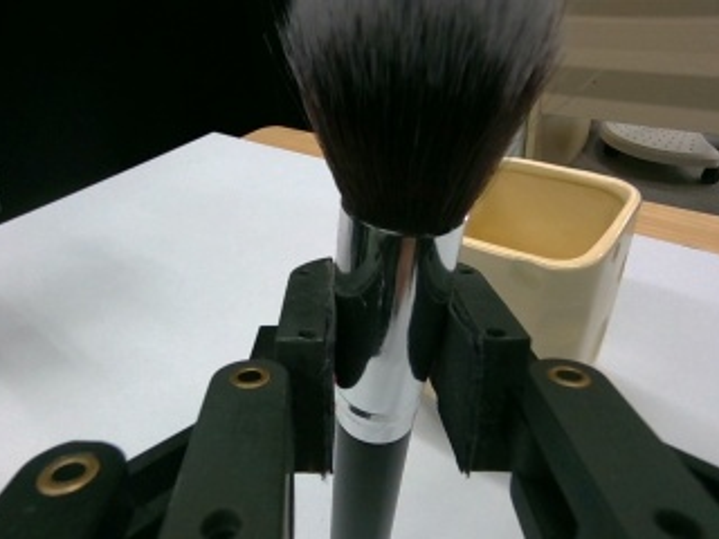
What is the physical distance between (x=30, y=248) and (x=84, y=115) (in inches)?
36.65

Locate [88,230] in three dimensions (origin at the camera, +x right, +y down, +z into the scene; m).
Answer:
(-0.258, -0.037, 0.453)

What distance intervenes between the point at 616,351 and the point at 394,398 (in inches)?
9.45

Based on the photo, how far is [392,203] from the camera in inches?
2.83

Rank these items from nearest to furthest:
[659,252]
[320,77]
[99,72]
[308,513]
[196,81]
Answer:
[320,77] < [308,513] < [659,252] < [99,72] < [196,81]

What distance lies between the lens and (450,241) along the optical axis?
0.08 metres

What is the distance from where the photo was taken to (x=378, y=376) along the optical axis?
0.280 ft

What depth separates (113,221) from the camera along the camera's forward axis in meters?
0.46

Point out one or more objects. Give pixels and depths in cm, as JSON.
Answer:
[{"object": "makeup brush", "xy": [416, 111], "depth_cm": 6.2}]

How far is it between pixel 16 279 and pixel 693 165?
1.81m

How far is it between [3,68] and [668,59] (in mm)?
1499

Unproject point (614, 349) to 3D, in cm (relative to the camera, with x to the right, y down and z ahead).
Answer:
(14.5, 4.6, 28.3)

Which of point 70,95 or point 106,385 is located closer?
point 106,385

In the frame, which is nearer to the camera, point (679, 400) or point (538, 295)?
point (538, 295)

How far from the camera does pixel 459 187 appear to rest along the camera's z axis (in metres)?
0.07

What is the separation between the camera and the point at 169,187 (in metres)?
0.52

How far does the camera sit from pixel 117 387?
28.8cm

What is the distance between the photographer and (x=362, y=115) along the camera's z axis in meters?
0.06
